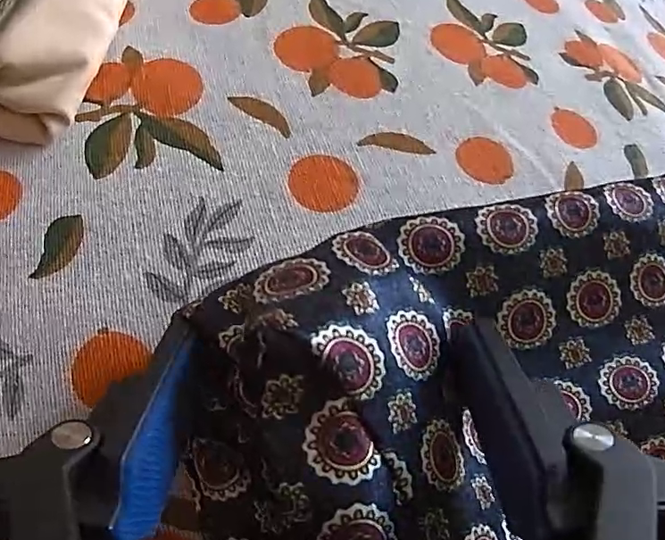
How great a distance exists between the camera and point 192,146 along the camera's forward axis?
0.157 m

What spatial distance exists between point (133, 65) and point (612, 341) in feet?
0.564

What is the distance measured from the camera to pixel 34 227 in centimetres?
13.5

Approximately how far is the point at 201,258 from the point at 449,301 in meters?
0.063

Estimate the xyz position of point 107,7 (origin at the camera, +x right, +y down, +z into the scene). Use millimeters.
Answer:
(-78, -87, 162)

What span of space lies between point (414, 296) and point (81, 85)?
0.387 feet

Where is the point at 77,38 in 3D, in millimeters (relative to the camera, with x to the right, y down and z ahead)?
(-81, -70, 149)

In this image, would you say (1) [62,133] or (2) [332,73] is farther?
(2) [332,73]

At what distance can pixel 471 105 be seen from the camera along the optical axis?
186 millimetres

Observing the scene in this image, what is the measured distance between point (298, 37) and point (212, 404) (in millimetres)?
140

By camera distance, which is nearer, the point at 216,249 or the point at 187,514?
the point at 187,514

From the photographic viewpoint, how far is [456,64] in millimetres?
196

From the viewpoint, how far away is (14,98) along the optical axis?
0.459 feet

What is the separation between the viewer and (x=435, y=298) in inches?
5.09

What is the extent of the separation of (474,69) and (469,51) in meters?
0.011

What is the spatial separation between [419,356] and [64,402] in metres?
0.080

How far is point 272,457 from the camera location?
0.097 meters

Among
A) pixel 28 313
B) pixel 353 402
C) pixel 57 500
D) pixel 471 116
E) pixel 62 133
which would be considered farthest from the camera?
pixel 471 116

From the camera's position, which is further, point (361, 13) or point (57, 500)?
point (361, 13)

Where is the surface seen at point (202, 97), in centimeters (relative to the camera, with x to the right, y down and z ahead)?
(-4.2, -5.5, 16.8)

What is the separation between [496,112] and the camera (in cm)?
18.6

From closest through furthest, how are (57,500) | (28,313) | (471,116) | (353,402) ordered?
(57,500), (353,402), (28,313), (471,116)

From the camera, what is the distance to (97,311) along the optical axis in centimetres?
12.8
